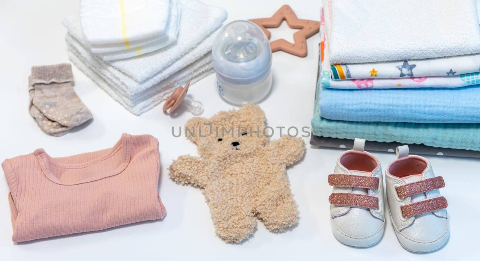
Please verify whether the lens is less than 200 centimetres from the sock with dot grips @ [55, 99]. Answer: Yes
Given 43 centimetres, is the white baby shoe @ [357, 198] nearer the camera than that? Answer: No
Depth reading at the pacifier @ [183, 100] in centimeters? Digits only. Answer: 80.3
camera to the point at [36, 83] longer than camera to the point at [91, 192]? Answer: Yes
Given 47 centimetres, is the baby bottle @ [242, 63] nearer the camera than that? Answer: No
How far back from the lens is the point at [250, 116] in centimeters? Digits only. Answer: 77.9
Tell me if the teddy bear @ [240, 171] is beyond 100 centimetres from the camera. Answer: No
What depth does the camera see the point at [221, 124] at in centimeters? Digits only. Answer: 78.3
